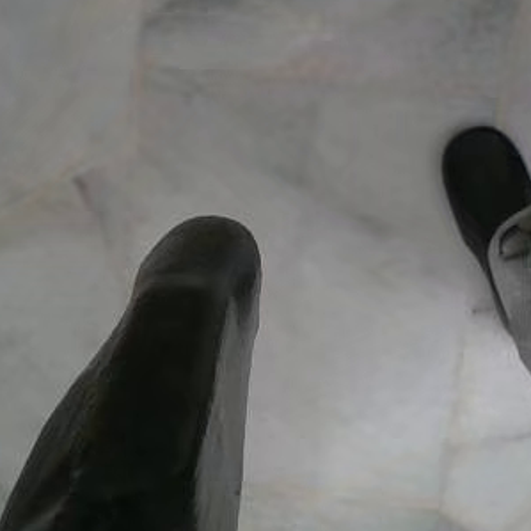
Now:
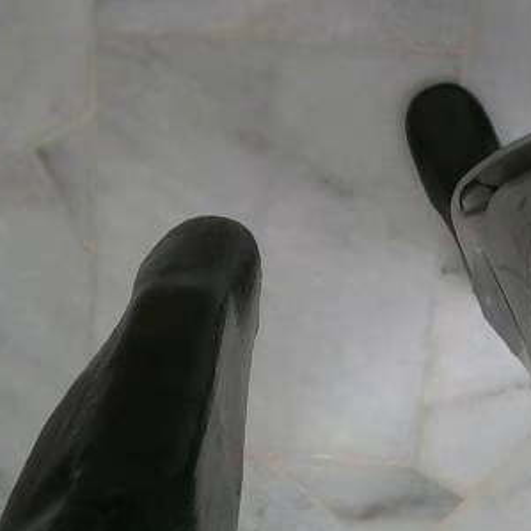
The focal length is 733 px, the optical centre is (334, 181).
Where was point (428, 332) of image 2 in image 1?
[458, 373]
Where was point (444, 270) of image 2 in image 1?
[475, 311]
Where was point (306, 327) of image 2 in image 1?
[335, 363]
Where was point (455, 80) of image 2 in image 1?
[492, 124]
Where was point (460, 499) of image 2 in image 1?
out of view
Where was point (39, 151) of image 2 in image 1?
[78, 180]
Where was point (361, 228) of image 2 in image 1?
[394, 266]
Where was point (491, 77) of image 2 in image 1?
[527, 121]
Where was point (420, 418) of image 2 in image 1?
[446, 459]
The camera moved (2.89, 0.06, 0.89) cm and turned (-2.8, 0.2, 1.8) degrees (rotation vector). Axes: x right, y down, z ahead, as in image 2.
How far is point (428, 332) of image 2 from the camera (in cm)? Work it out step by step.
Match in image 1: (458, 373)
Lens distortion: small
Without the rotation = (458, 373) rotated by (2.8, -0.2, -1.8) degrees = (459, 331)
Shift in x = 459 - 428 = 31 px
Pixels from centre = 459 - 334 = 125 px
Depth = (focal length * move right - pixels from centre * move ahead) / shift = (733 * 2.89 - 125 * 0.89) / 31 = (2118.37 - 111.25) / 31 = 2007.12 / 31 = 64.7 cm
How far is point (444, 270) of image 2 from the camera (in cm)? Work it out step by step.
Match in image 1: (475, 311)
Lens distortion: small
Without the rotation = (475, 311) rotated by (2.8, -0.2, -1.8) degrees = (475, 270)
Shift in x = 475 - 444 = 31 px
Pixels from centre = 475 - 334 = 141 px
Depth = (focal length * move right - pixels from centre * move ahead) / shift = (733 * 2.89 - 141 * 0.89) / 31 = (2118.37 - 125.49) / 31 = 1992.88 / 31 = 64.3 cm
